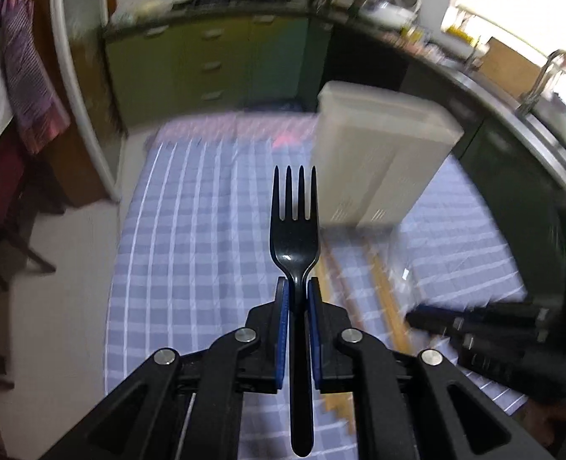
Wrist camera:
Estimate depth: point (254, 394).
0.207m
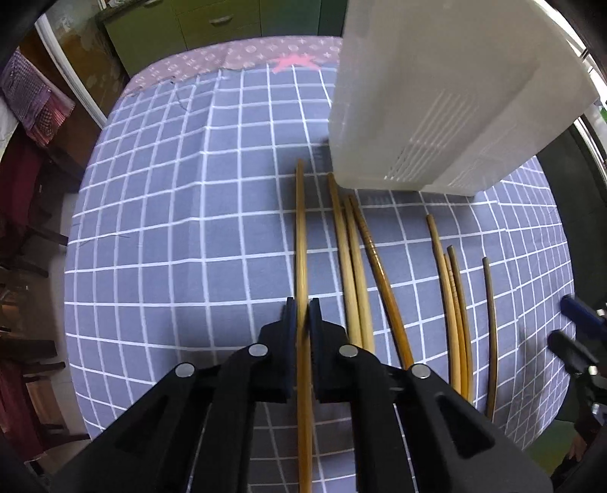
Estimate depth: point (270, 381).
0.068m
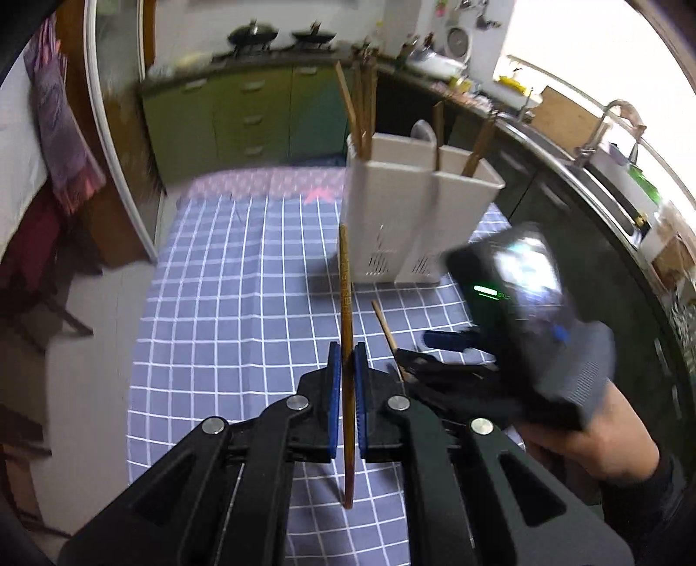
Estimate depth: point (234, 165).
1.518m
